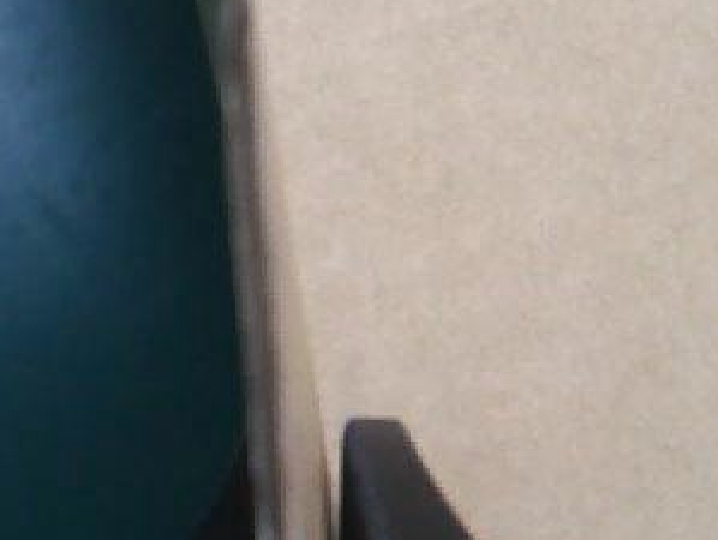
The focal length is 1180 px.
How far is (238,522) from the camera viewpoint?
0.096 m

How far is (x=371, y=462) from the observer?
0.350ft

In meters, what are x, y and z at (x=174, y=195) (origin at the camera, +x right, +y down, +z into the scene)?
(-0.034, -0.014, 0.218)

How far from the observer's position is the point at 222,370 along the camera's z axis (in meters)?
0.221

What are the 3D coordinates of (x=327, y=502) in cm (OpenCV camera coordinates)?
(-0.3, 2.1, 10.9)

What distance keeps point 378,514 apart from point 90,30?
142 mm

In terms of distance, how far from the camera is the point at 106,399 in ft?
0.708

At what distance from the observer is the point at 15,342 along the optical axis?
8.31 inches

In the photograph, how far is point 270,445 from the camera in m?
0.113

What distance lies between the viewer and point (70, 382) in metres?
0.214

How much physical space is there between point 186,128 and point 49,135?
25 millimetres

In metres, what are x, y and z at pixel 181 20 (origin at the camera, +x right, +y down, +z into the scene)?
(-0.033, -0.047, 0.217)

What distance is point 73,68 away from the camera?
212 millimetres

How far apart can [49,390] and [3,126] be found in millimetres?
48

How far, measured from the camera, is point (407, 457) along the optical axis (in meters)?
0.108

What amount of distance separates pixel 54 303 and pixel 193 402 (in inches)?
1.23
